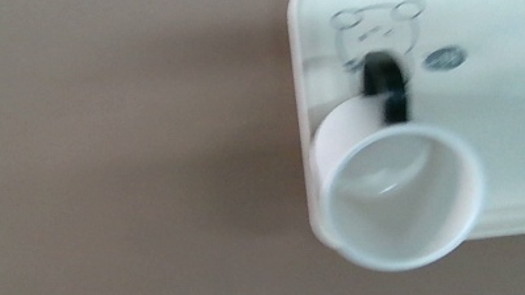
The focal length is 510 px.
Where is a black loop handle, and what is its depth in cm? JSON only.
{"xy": [383, 74], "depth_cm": 29.5}
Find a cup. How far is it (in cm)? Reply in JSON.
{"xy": [398, 186], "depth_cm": 38.8}
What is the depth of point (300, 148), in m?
0.38
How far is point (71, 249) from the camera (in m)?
0.42
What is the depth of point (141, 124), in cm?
38.1
